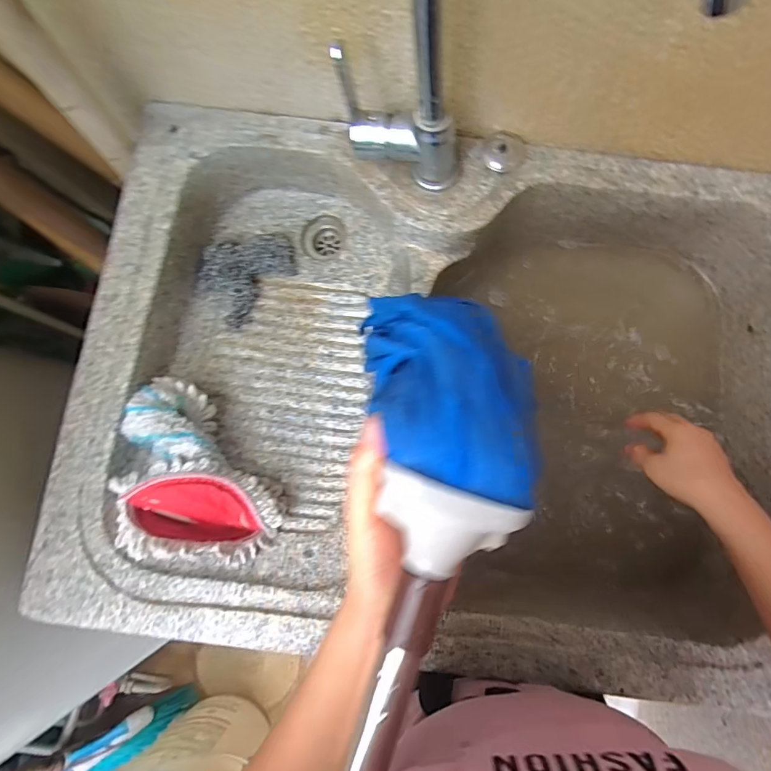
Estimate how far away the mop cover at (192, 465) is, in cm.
43.9
